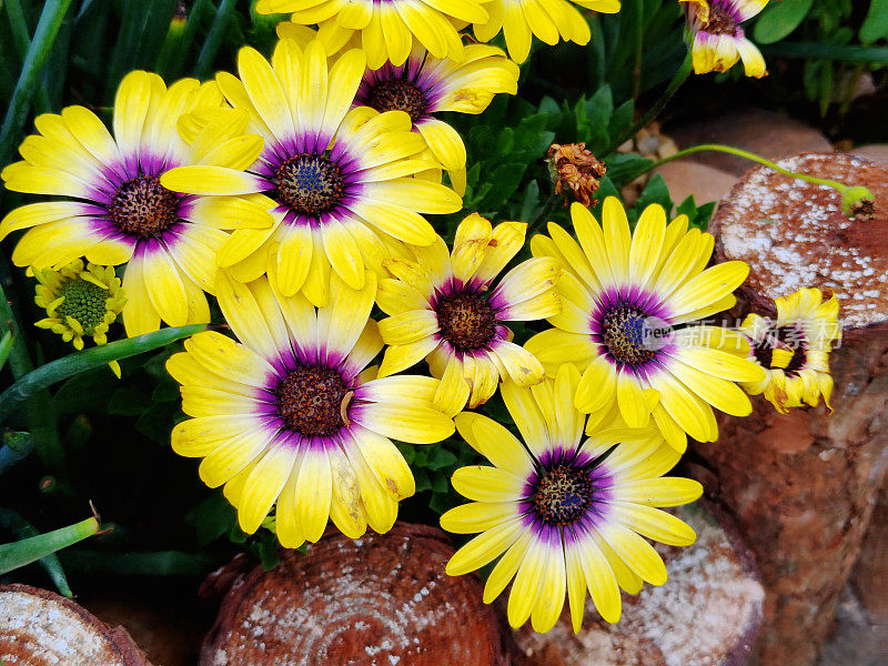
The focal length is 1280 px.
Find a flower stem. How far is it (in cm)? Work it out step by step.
Pixel: (747, 157)
Opposite edges: (645, 168), (849, 185)
Size in pixels = sqrt((849 - 645)^2 + (185 - 168)^2) = 205 px
Actual size ≈ 5.0 cm
Distance from the camera = focal length * actual size / size in pixels = 1280 * 5.0 / 205 = 31.2 cm
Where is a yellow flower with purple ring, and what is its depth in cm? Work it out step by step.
Pixel: (302, 411)
Opposite edges: (218, 278), (393, 522)
Size in pixels = sqrt((393 - 218)^2 + (522 - 278)^2) = 300 px
Actual size ≈ 6.5 cm
Distance from the camera = focal length * actual size / size in pixels = 1280 * 6.5 / 300 = 27.7 cm
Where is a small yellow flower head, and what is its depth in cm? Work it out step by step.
Pixel: (794, 350)
Opposite edges: (781, 412), (807, 289)
Size in pixels = sqrt((807 - 781)^2 + (412 - 289)^2) = 126 px
Actual size ≈ 2.9 cm
Distance from the camera = focal length * actual size / size in pixels = 1280 * 2.9 / 126 = 29.5 cm
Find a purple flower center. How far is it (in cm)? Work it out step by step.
Pixel: (313, 401)
Opposite edges: (278, 386), (345, 413)
Size in pixels = sqrt((345 - 278)^2 + (413 - 386)^2) = 72 px
Actual size ≈ 1.6 cm
Distance from the camera = focal length * actual size / size in pixels = 1280 * 1.6 / 72 = 28.4 cm
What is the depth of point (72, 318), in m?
0.27
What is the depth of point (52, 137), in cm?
28.2
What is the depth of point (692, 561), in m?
0.34
